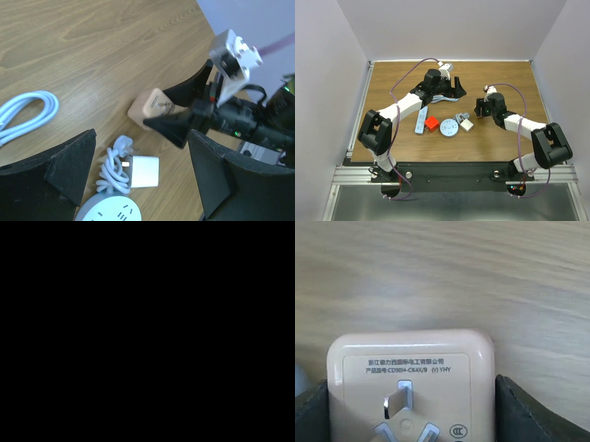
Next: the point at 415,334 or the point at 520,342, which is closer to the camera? the point at 415,334
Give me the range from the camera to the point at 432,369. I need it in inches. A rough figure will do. 5 inches
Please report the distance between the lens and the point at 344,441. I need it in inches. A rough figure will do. 5 inches
